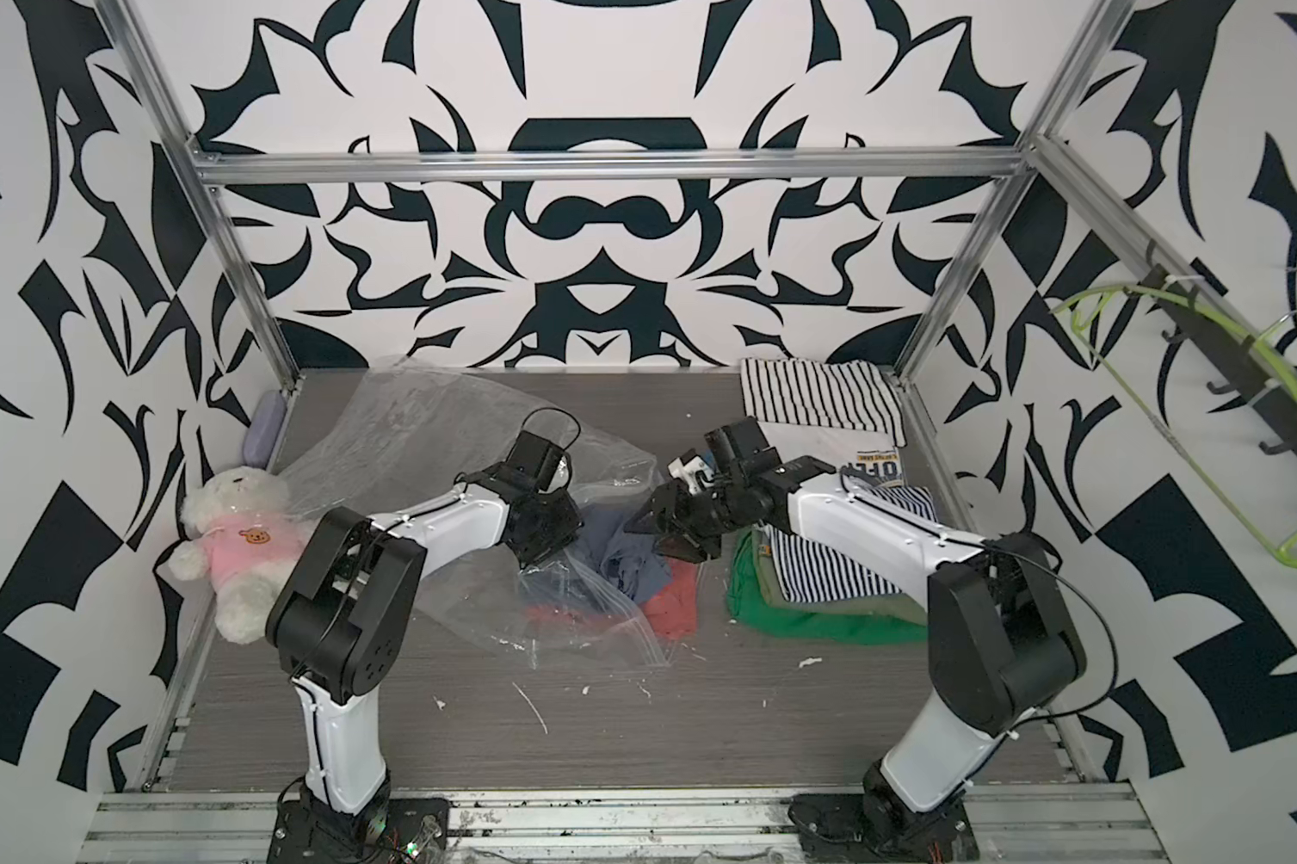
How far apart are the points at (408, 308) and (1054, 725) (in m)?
1.145
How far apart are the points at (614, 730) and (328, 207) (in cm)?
86.8
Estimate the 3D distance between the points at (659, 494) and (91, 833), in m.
0.776
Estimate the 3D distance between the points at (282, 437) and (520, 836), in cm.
76.5
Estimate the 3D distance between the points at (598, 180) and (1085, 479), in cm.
78.8
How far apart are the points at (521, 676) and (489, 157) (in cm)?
73.8
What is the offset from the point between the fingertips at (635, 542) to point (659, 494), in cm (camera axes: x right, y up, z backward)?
2.5, 6.9, 5.0
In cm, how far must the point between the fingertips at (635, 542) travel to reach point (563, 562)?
10.5
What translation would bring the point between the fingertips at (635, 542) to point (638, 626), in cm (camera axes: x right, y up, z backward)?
-0.2, -9.8, 5.1
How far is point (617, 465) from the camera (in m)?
0.969
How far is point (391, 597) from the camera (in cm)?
50.2
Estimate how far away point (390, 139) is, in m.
0.931
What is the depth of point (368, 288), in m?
1.127
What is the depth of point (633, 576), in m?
0.864
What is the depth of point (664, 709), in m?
0.846
